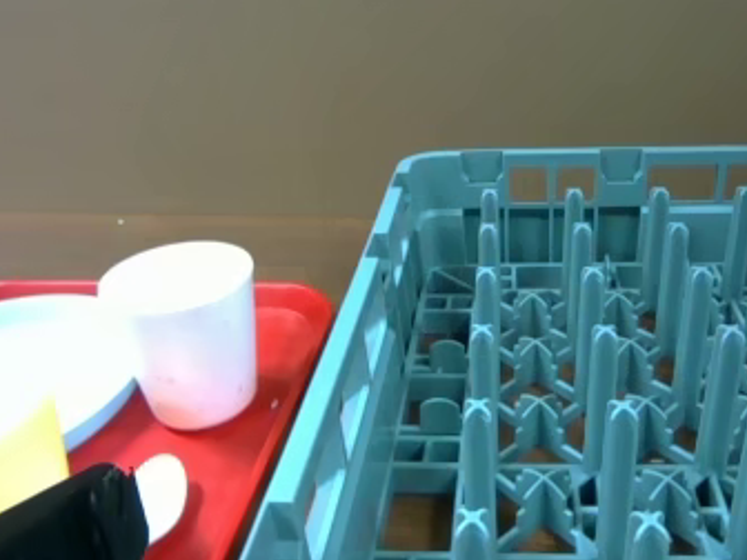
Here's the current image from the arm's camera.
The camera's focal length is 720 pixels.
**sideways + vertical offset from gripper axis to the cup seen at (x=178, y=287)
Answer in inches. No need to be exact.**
left by 6 and down by 4

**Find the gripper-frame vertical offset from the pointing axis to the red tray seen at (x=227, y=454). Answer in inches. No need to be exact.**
down by 7

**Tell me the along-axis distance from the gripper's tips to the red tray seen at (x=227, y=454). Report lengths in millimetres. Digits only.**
215

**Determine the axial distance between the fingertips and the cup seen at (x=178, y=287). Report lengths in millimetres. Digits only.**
255

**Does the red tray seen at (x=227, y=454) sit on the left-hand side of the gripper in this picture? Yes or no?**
Yes.

